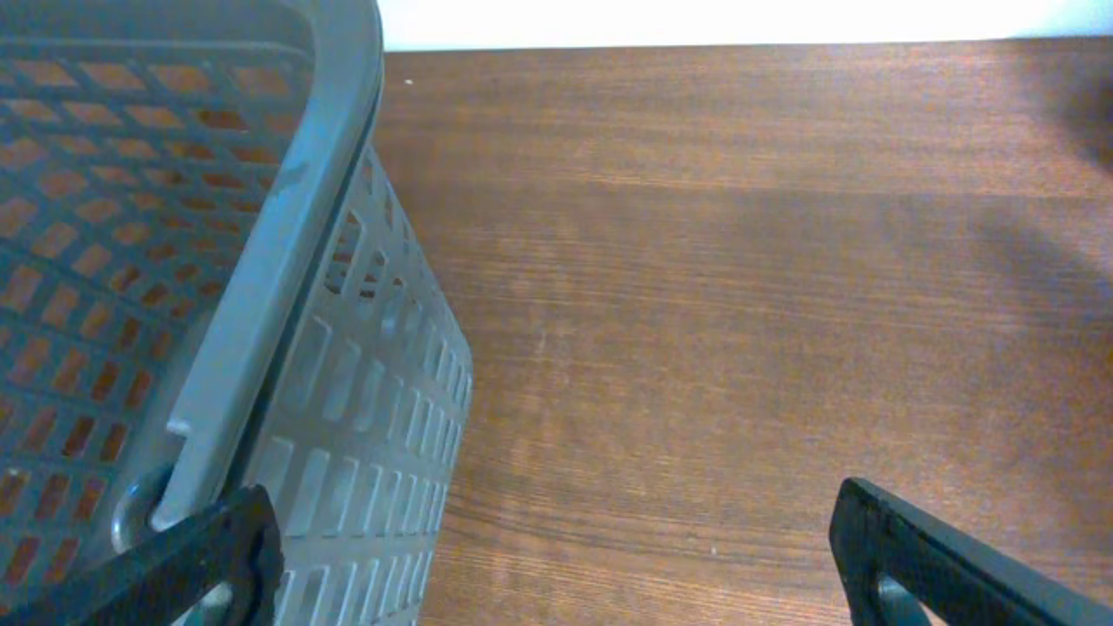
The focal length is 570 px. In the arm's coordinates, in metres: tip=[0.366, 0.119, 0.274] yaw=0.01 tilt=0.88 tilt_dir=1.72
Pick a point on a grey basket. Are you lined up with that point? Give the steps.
Grey basket: pixel (237, 353)
Going straight down, the gripper lands at: (631, 547)
Error right in the picture ~ -0.069 m
Error up in the picture ~ 0.033 m
Picture right, in the arm's axes = (cos(yaw), sin(yaw)) = (cos(0.01), sin(0.01)) = (1.000, 0.010)
Picture up, in the arm's axes = (-sin(yaw), cos(yaw)) = (-0.010, 1.000)
Move = error right * picture right + error up * picture up = -0.069 * (1.000, 0.010) + 0.033 * (-0.010, 1.000) = (-0.069, 0.032) m
Target = tip + move = (0.366, 0.119) + (-0.069, 0.032) = (0.297, 0.151) m
Distance to move = sqrt((-0.069)**2 + 0.032**2) = 0.076 m
Lined up (within 0.02 m)? 0.076 >= 0.02, so no
